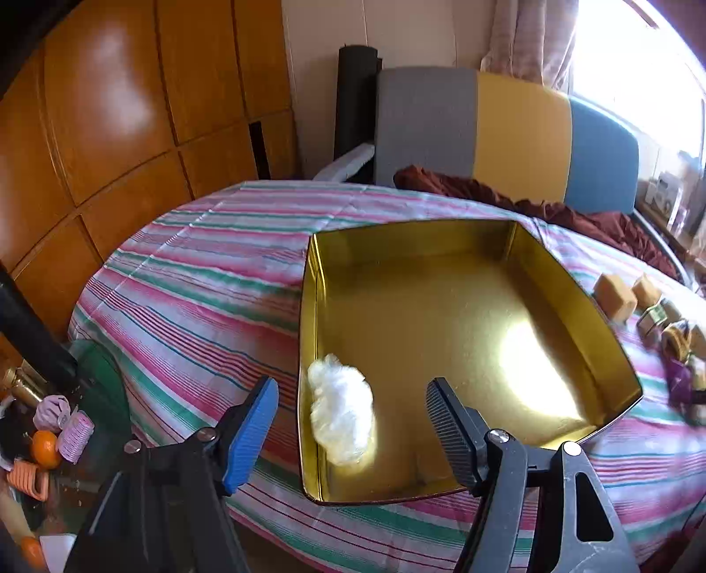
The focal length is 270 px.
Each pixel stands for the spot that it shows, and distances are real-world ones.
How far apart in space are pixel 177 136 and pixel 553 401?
1042mm

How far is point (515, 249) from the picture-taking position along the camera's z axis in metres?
0.314

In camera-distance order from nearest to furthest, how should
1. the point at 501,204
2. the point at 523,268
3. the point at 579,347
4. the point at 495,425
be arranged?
1. the point at 495,425
2. the point at 579,347
3. the point at 523,268
4. the point at 501,204

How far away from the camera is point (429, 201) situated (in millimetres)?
463

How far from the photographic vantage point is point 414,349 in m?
0.242

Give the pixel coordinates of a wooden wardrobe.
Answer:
(110, 110)

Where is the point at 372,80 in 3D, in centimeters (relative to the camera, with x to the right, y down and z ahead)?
(8.8, -91.6, 80.0)

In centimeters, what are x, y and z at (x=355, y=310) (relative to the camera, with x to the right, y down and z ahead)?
(0.5, 0.2, 28.2)

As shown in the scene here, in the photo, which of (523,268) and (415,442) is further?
(523,268)

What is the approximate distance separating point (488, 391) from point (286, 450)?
171mm

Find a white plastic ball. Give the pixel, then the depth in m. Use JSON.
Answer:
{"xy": [342, 410], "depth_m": 0.166}

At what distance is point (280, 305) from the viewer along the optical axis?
0.984ft

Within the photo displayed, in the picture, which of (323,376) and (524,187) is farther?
(524,187)

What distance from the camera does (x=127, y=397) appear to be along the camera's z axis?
8.65 inches

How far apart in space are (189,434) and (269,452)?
0.079 m

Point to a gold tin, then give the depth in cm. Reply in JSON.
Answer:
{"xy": [552, 282], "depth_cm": 25.2}

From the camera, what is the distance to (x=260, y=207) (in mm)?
513

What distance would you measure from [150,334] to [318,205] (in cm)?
36.4

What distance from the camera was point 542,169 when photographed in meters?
0.700

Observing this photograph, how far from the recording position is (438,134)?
0.796 metres
